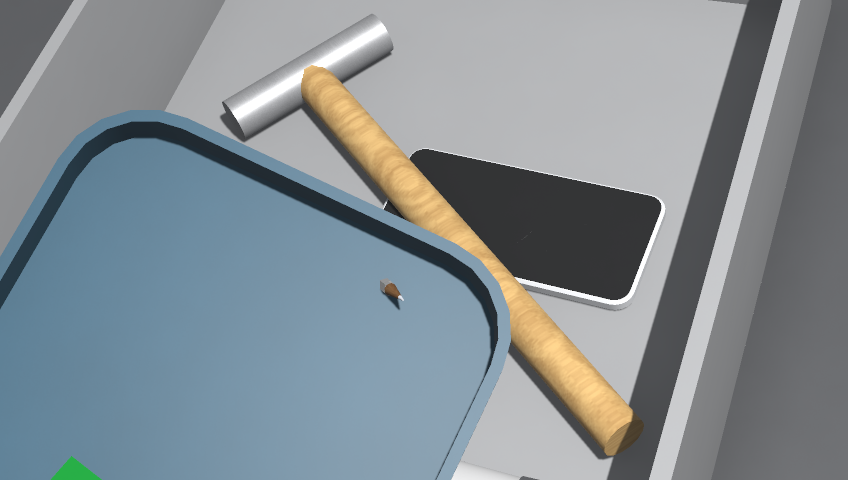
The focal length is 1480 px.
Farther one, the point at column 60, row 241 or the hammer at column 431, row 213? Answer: The hammer at column 431, row 213.
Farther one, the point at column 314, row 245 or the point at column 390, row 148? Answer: The point at column 390, row 148.
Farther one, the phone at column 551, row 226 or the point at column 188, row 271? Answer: The phone at column 551, row 226.
